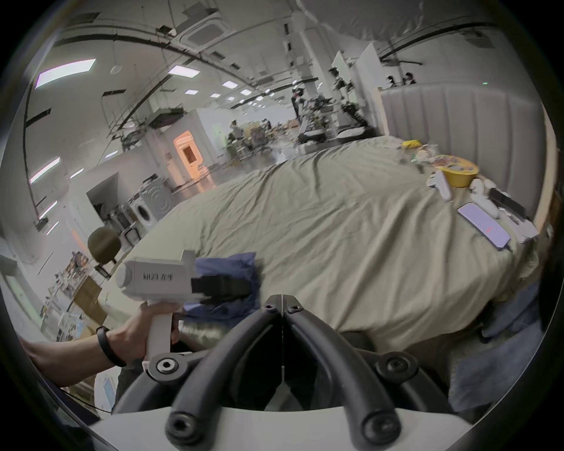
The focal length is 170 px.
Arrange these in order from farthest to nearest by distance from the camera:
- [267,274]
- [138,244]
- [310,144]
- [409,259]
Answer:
[310,144] > [138,244] > [267,274] > [409,259]

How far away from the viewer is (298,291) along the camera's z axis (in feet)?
0.963

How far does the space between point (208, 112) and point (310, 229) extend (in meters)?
8.338

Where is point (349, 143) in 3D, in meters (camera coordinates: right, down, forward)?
(0.485, -0.592, 1.045)

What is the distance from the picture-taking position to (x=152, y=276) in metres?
0.173

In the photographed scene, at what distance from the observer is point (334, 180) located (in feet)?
2.005

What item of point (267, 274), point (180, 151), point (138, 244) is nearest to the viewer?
point (267, 274)

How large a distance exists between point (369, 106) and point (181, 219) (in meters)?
3.935

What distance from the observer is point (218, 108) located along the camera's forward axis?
20.123 ft

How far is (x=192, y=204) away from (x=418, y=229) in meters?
1.298

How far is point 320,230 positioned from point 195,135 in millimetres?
8014

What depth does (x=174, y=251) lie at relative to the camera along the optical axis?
1.977 feet

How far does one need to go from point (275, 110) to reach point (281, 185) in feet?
23.283

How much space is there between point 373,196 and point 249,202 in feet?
1.604

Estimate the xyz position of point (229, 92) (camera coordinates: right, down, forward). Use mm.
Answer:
(-2364, -6006, 5712)

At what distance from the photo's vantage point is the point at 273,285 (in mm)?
322

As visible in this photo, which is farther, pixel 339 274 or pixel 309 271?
pixel 309 271

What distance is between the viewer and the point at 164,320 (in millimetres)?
173

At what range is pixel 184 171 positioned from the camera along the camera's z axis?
6854 mm

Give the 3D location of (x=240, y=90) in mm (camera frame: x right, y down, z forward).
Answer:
(-1860, -6040, 5720)

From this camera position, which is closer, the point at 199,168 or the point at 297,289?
the point at 297,289

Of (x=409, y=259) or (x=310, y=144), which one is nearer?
(x=409, y=259)

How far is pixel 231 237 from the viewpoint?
1.731ft
